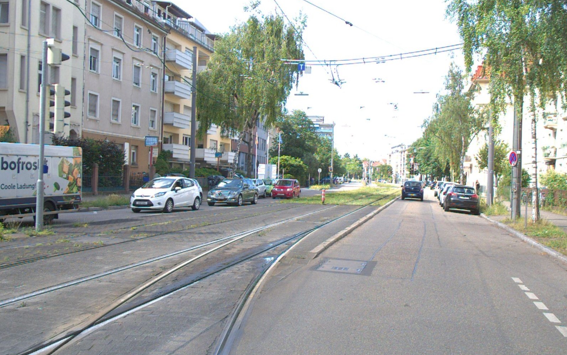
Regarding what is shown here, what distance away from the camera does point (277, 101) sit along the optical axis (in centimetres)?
4388

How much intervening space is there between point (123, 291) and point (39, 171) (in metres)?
10.5

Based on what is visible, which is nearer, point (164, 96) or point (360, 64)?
point (360, 64)

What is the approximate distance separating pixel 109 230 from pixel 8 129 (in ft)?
64.8

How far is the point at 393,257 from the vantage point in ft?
37.9

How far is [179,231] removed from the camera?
596 inches

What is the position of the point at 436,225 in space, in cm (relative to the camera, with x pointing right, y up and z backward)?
(547, -162, -2059)

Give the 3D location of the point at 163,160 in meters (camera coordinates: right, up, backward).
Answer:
(-9.83, 1.33, -47.30)

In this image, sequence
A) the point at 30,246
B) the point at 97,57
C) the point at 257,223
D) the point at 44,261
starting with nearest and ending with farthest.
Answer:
the point at 44,261
the point at 30,246
the point at 257,223
the point at 97,57

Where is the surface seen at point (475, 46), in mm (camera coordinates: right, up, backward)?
(6498, 4239, -19507)

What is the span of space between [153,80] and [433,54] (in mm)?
32771

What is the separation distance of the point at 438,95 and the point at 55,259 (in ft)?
182

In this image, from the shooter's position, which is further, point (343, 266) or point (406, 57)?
point (406, 57)

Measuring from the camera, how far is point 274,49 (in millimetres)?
41284

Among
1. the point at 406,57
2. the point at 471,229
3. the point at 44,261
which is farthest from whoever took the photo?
the point at 406,57

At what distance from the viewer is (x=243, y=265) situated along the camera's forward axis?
387 inches

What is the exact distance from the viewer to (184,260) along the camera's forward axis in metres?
10.2

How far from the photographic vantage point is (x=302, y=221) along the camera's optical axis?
19.4 metres

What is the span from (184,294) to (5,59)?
30244 millimetres

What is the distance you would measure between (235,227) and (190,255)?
18.8 ft

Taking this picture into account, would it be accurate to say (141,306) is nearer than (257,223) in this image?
Yes

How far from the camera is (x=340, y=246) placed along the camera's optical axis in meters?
12.9

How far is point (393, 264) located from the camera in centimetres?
1075
